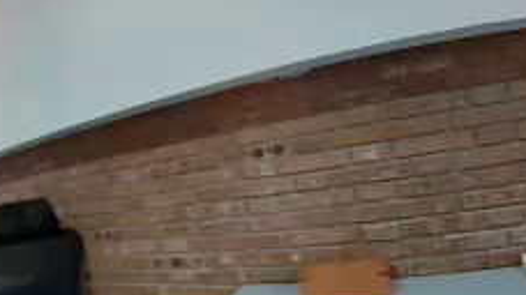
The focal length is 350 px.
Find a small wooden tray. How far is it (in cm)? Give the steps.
Location: (333, 280)
Edges: (298, 282), (388, 277)
Span in pixels = sqrt((388 - 298)^2 + (282 - 277)^2) = 90 px
True span: about 23.7 cm
Distance from the camera = focal length * true span / span in pixels = 350 * 23.7 / 90 = 92.2 cm
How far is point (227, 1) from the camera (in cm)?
99.4
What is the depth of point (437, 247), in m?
0.911
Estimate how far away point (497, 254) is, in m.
0.840
